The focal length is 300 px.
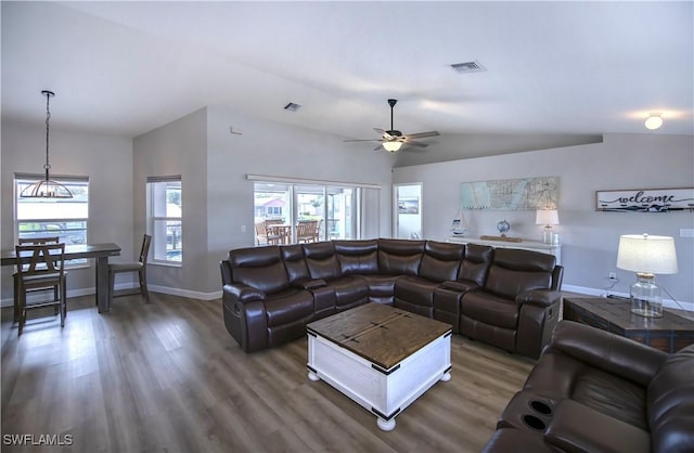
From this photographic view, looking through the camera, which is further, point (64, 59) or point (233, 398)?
point (64, 59)

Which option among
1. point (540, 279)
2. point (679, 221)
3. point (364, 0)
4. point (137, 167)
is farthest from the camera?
point (137, 167)

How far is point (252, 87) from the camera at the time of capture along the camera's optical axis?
4.19m

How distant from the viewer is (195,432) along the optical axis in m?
2.00

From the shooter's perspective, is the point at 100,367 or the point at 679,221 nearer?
the point at 100,367

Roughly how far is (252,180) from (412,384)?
13.8ft

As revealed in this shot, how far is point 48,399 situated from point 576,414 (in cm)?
352

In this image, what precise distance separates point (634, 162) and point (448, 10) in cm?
468

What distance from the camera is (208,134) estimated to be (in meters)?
4.70

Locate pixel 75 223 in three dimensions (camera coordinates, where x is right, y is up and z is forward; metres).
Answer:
(-4.58, 0.05, 5.04)

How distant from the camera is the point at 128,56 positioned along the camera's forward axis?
313 centimetres

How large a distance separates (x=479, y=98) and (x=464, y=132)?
286cm

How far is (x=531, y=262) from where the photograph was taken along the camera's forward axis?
3.52 m

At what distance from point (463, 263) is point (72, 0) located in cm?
472

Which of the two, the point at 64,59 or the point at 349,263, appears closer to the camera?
the point at 64,59

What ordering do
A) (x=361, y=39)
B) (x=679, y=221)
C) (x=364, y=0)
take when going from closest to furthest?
(x=364, y=0)
(x=361, y=39)
(x=679, y=221)

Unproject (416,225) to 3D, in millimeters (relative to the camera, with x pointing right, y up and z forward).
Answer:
(1782, 14, 7621)

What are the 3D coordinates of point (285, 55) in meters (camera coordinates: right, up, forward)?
(-0.66, 1.84, 3.21)

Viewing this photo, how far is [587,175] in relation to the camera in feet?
16.9

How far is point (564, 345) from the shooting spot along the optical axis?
6.64 ft

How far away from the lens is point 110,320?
399 cm

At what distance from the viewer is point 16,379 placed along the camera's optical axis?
2570 millimetres

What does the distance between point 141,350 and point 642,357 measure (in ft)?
13.7
